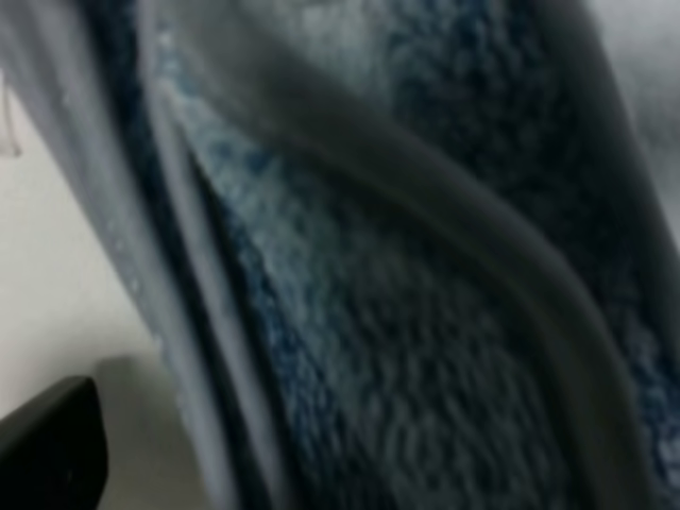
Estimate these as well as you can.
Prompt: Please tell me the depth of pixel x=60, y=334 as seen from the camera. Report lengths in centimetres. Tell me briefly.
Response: Measured from the camera, pixel x=60, y=334 is 13.3 cm away.

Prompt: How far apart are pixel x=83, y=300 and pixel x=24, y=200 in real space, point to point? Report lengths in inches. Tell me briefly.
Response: The distance separating pixel x=83, y=300 and pixel x=24, y=200 is roughly 0.9 in.

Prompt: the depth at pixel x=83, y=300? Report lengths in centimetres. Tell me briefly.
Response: Looking through the camera, pixel x=83, y=300 is about 13.3 cm away.

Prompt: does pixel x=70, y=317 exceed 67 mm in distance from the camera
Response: Yes.

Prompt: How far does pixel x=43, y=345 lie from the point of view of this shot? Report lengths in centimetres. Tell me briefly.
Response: The range from the camera to pixel x=43, y=345 is 13.3 cm.

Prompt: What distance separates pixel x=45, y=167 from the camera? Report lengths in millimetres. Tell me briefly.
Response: Relative to the camera, pixel x=45, y=167 sits at a depth of 128 mm.

